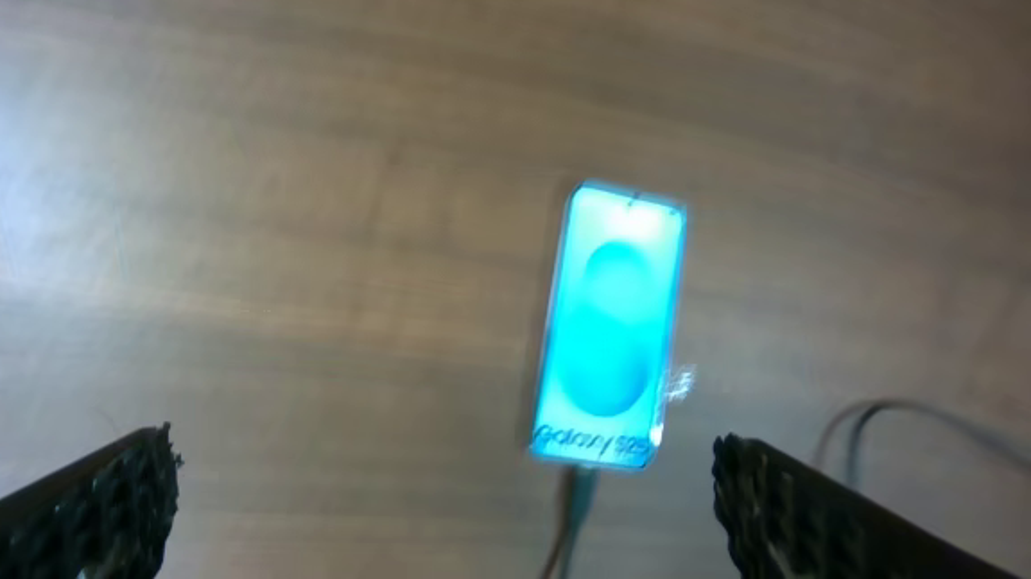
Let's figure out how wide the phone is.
about 2.8 inches
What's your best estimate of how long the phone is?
about 5.9 inches
